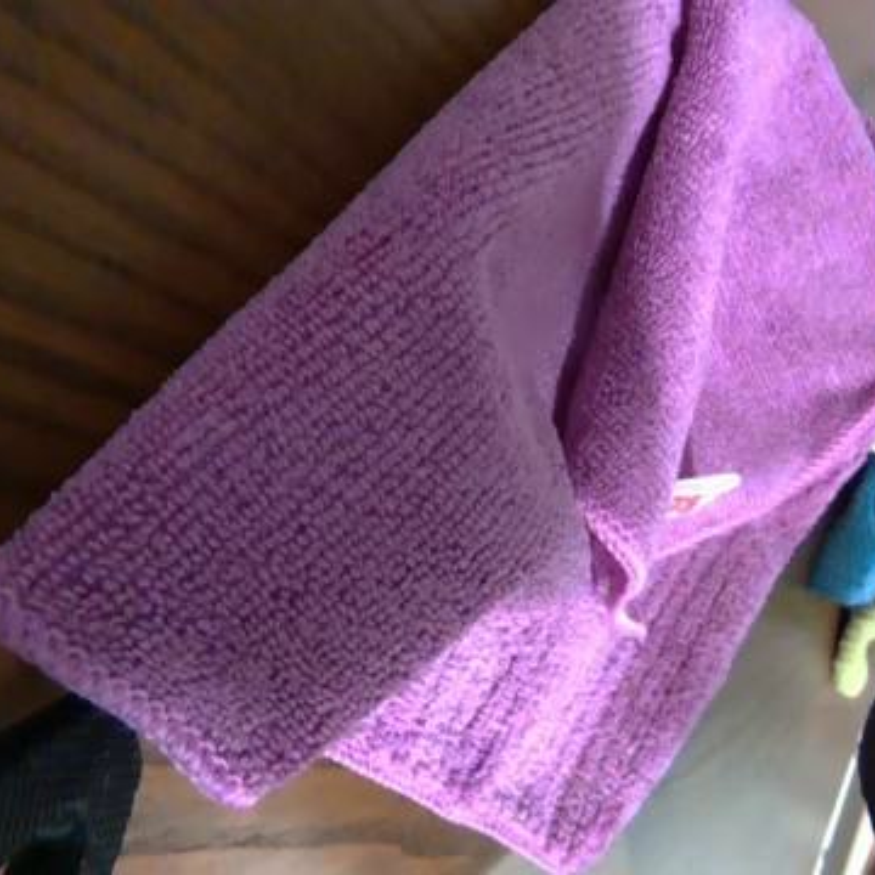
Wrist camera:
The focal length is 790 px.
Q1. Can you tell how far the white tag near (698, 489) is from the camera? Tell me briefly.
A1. Close to 183 mm.

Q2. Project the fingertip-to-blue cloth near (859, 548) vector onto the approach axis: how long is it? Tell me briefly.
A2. 259 mm or so.

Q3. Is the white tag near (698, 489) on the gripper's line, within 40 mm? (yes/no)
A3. no

